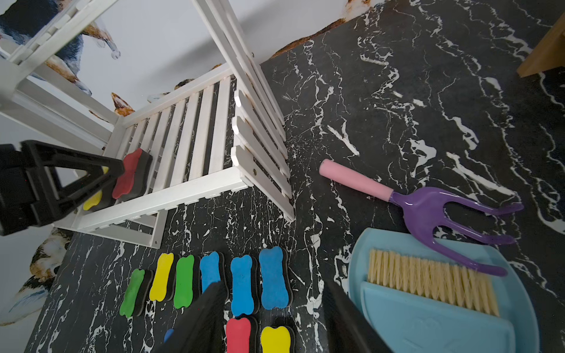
sideways and up-down end effector shift to the red eraser located at <238, 329> - left by 5.2 cm; down by 19.4 cm
required vertical end effector shift to the yellow eraser located at <275, 337>, wrist frame - down by 18.6 cm
fingertip offset to the light-blue dustpan located at <418, 324> - right by 14.1 cm; down by 12.3 cm; forward by 5.6 cm
the pink handle located at <332, 171> left/right from fingers - right by 8.0 cm
the yellow eraser located at <275, 337> left-right offset relative to the gripper - left by 0.3 cm
